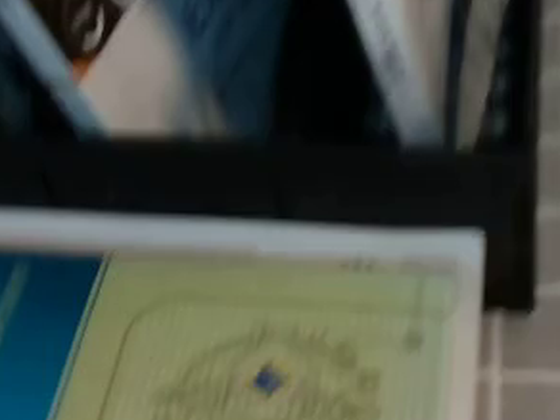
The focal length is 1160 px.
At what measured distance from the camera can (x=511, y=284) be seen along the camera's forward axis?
40.8cm

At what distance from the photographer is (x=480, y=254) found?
1.262 ft

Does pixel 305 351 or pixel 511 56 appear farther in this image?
pixel 511 56

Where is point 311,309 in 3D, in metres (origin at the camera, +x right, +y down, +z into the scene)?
(0.010, 0.031, 0.357)

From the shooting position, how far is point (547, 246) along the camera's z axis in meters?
0.441

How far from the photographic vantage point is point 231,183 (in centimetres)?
38.8

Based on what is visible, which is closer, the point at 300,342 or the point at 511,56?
the point at 300,342

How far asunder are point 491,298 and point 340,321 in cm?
8.7

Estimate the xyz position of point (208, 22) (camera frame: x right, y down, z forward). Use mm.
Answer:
(-26, -70, 437)

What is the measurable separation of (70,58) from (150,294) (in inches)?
3.05

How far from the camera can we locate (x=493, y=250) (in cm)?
39.2

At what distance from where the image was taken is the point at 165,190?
39.9 cm

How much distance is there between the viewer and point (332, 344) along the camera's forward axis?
0.347m

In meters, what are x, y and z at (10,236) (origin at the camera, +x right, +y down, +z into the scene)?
(-0.095, 0.010, 0.417)

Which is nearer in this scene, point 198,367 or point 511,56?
point 198,367

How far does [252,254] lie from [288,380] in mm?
68

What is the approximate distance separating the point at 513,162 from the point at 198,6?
0.140 meters

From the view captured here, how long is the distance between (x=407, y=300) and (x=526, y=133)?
66 millimetres

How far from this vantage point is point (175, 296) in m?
0.369

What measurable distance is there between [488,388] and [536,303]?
4.1cm

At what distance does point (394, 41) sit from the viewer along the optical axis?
0.369 m
